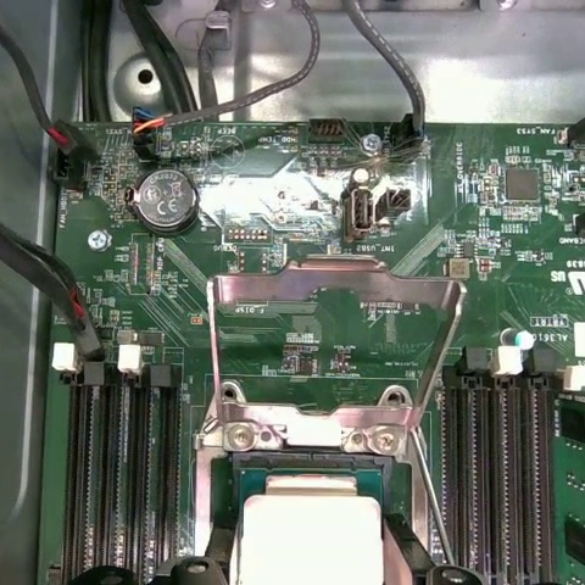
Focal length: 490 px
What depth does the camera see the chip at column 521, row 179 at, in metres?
0.166 metres

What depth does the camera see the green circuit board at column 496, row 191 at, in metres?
0.166 metres

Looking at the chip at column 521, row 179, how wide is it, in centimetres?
1.1 centimetres

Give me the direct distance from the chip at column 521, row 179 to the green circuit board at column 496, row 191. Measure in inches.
0.4 inches

